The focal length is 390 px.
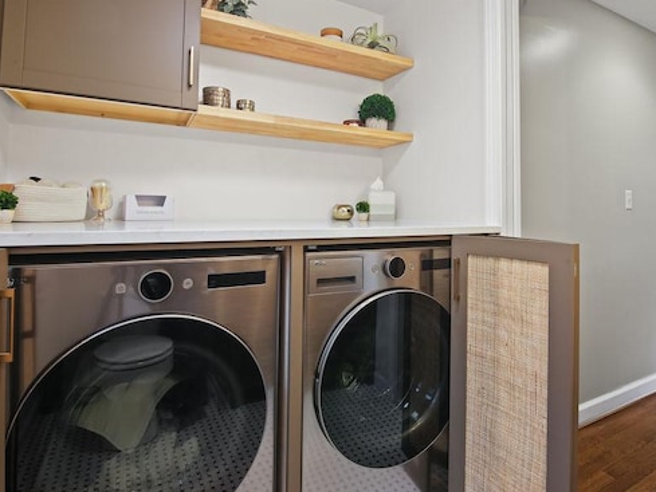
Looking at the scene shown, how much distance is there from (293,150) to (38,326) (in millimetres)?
1359

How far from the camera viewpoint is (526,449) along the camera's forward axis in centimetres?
115

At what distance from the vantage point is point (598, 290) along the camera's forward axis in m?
2.06

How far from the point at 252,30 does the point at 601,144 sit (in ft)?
6.13

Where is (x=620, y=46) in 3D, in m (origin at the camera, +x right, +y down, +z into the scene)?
(1.64, -1.12, 2.14)

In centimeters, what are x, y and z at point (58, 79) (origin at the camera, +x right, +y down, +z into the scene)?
(-85, -53, 125)

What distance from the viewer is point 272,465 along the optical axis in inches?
46.3

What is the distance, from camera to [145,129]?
1.67 m

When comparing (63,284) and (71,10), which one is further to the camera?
(71,10)

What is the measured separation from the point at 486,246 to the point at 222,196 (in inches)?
46.2

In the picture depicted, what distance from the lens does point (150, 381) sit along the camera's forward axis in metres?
1.00

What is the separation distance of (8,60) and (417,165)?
1.61 meters

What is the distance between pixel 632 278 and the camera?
222cm

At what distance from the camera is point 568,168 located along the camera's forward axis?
1.94m

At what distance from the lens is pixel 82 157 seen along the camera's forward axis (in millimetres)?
1580

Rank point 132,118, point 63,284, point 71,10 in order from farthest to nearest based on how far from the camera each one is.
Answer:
1. point 132,118
2. point 71,10
3. point 63,284

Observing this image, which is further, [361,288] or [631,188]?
[631,188]

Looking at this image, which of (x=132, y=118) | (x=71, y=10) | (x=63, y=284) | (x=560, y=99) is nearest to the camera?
(x=63, y=284)

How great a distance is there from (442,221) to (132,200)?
129cm

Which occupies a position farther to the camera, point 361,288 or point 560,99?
point 560,99

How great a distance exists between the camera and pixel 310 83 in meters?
2.01

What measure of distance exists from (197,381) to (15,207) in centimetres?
80

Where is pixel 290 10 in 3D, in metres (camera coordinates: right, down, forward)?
(-0.19, -1.18, 1.94)
